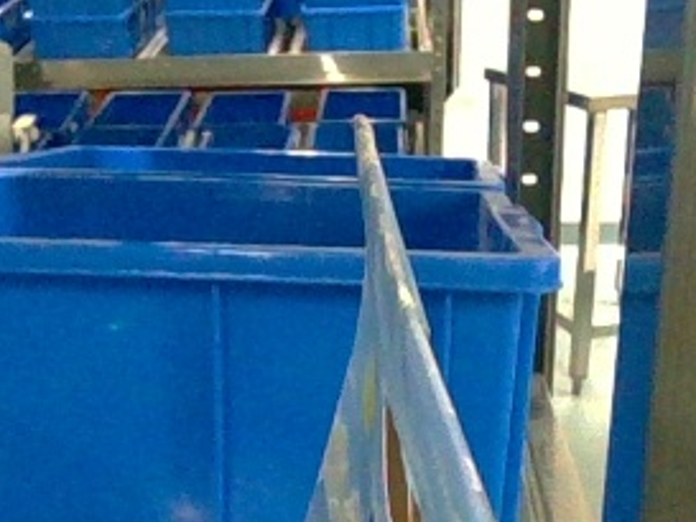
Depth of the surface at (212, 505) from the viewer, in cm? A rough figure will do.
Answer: 45 centimeters
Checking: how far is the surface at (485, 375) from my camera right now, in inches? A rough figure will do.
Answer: 17 inches
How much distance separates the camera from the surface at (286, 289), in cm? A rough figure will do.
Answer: 43 centimeters
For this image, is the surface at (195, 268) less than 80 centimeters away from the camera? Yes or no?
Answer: Yes
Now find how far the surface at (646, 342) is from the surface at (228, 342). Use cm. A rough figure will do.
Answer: 21 centimeters
